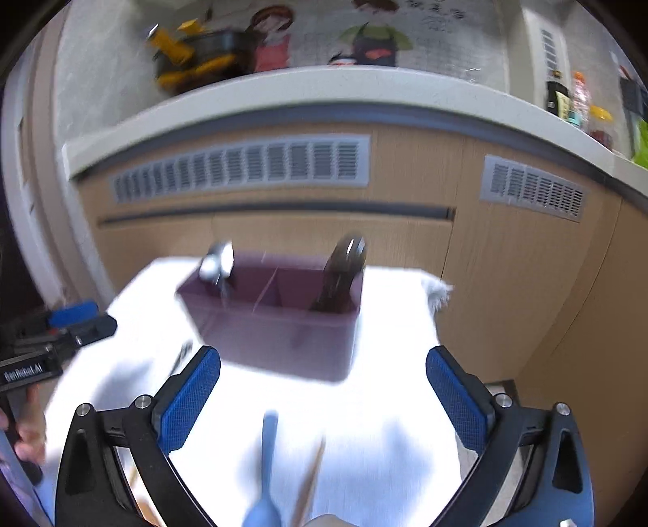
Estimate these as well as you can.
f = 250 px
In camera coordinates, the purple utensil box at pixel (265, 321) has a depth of 20.8 cm.
